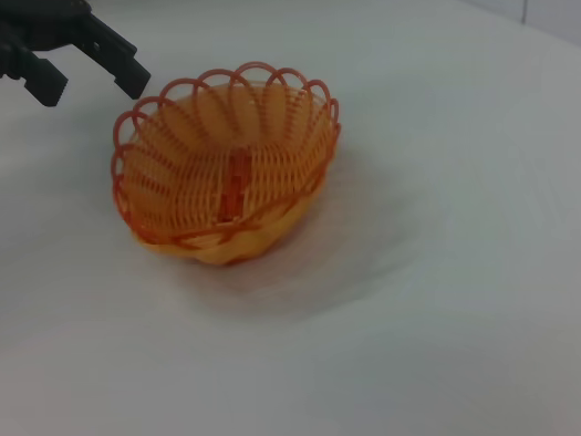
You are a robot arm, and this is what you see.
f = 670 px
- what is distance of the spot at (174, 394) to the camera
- around 29.3 centimetres
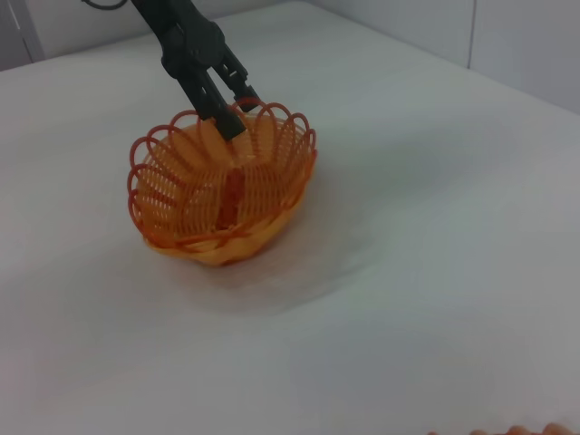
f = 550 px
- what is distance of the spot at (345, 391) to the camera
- around 27.2 centimetres
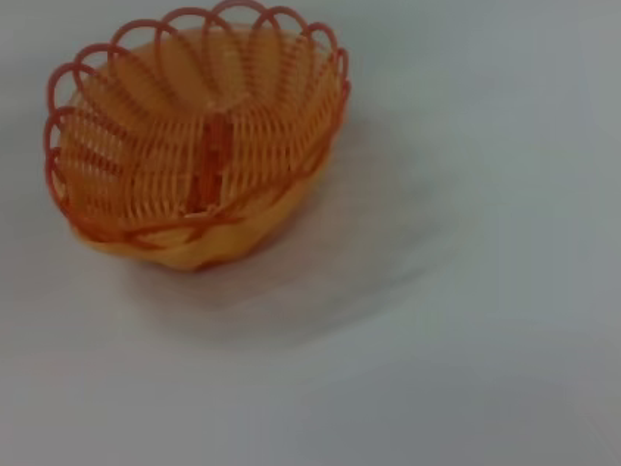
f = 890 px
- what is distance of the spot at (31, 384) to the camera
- around 31.8 centimetres
